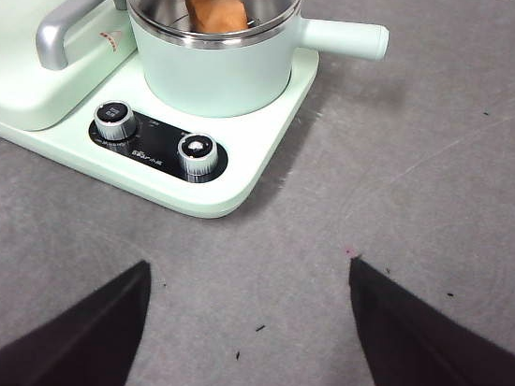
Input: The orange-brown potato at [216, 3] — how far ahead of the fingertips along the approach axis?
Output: approx. 30.1 cm
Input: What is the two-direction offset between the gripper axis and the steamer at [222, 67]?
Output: 2.2 cm to the left and 2.6 cm up
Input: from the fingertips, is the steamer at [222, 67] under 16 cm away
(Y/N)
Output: N
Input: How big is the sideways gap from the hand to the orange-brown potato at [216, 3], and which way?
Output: 2.8 cm to the left
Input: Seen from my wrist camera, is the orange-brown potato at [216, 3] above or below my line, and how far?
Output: 7.6 cm up
